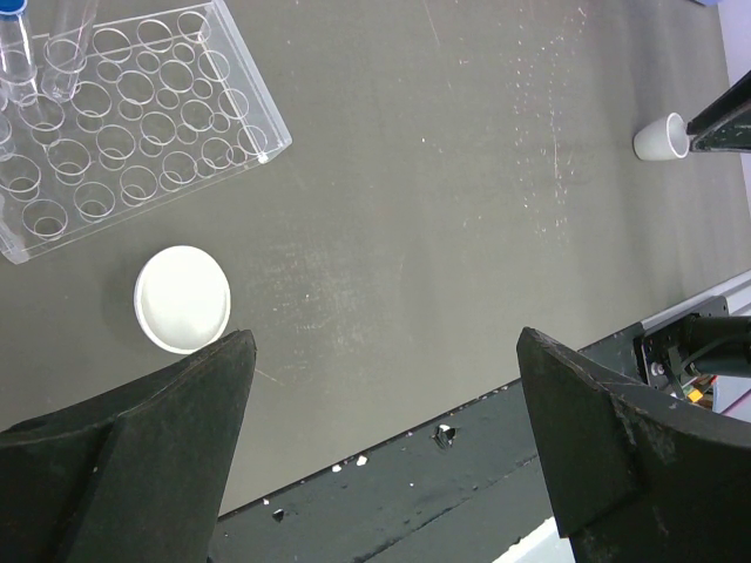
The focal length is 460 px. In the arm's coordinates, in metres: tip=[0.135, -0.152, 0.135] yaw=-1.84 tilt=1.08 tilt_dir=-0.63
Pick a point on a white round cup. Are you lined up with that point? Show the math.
White round cup: pixel (181, 298)
Where the gripper would land if lowered straight down: (263, 336)
Gap right in the image ≈ -0.046 m
Gap up in the image ≈ 0.019 m
Image right, in the arm's axes = (cos(yaw), sin(yaw)) = (cos(-1.84), sin(-1.84)) = (-0.266, -0.964)
Image up, in the arm's axes = (-sin(yaw), cos(yaw)) = (0.964, -0.266)
Move = gap right · image right + gap up · image up = -0.046 · (-0.266, -0.964) + 0.019 · (0.964, -0.266) = (0.031, 0.039) m
New position = tip + move = (0.135, -0.152) + (0.031, 0.039) = (0.166, -0.113) m
Distance to move = √(0.031² + 0.039²) = 0.050 m
Lined up (within 0.02 m)? 0.050 ≥ 0.02, so no
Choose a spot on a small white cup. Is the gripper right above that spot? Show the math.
Small white cup: pixel (663, 140)
Where the gripper would land if lowered straight down: (263, 336)
Gap right in the image ≈ 0.384 m
Gap up in the image ≈ 0.188 m
Image right, in the arm's axes = (cos(yaw), sin(yaw)) = (cos(-1.84), sin(-1.84)) = (-0.266, -0.964)
Image up, in the arm's axes = (-sin(yaw), cos(yaw)) = (0.964, -0.266)
Move = gap right · image right + gap up · image up = 0.384 · (-0.266, -0.964) + 0.188 · (0.964, -0.266) = (0.079, -0.420) m
New position = tip + move = (0.135, -0.152) + (0.079, -0.420) = (0.214, -0.572) m
Distance to move = √(0.079² + (-0.420)²) = 0.427 m
Lined up (within 0.02 m)? 0.427 ≥ 0.02, so no
